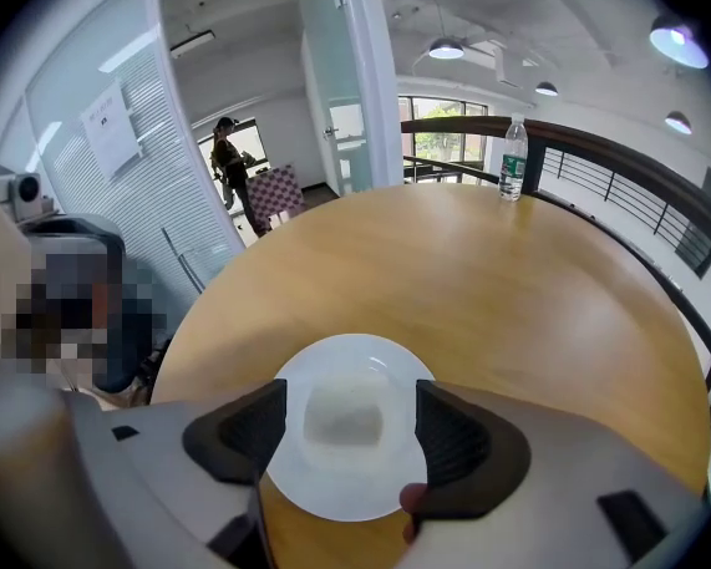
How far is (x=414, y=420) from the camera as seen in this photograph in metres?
0.12

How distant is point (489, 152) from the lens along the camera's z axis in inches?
169.15

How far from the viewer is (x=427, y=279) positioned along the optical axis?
0.24 meters

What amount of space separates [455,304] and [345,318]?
0.420 feet

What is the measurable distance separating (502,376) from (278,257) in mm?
387

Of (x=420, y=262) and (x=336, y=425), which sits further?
(x=420, y=262)

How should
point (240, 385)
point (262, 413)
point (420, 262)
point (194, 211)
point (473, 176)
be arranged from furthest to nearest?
point (194, 211) → point (473, 176) → point (420, 262) → point (240, 385) → point (262, 413)

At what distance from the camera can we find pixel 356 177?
1255mm

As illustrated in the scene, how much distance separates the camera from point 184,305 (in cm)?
102.2

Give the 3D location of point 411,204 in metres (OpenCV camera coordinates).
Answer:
(0.141, -0.200, 0.443)

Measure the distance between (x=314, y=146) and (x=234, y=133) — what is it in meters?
1.64

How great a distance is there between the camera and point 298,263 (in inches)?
12.73

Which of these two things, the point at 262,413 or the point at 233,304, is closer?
the point at 262,413

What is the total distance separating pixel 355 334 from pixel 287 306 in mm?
108

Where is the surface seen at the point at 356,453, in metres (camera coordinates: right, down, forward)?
(0.001, 0.123, 0.108)

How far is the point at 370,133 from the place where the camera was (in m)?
0.85

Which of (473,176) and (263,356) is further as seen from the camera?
(473,176)

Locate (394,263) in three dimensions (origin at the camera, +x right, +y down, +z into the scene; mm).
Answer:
(58, -32, 276)

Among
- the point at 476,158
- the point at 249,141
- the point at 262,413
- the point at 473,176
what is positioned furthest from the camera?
the point at 476,158

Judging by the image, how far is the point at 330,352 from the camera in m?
0.17

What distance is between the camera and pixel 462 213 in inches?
14.59

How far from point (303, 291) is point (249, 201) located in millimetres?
2544

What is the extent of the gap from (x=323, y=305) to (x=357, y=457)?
169 mm
